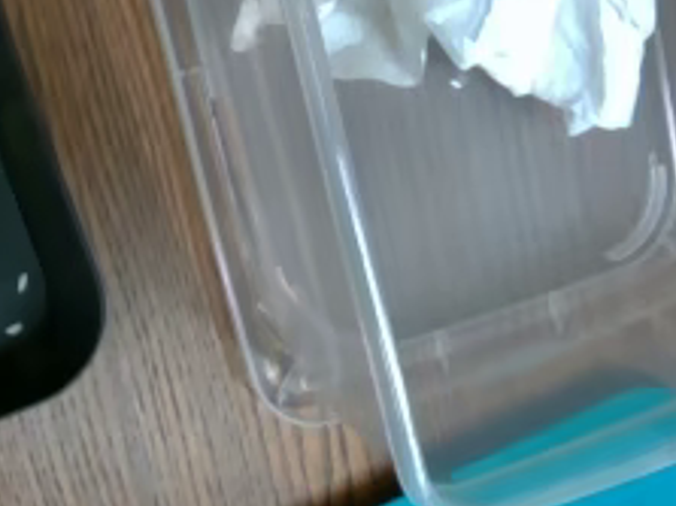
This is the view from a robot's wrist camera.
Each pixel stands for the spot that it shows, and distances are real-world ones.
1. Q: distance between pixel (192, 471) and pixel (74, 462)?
around 3.8 cm
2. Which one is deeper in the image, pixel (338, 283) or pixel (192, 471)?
pixel (192, 471)
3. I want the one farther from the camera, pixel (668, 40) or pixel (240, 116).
pixel (668, 40)
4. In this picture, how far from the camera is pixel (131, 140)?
around 29.4 cm
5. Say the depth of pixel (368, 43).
around 28.4 cm
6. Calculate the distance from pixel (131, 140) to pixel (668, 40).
around 19.3 cm
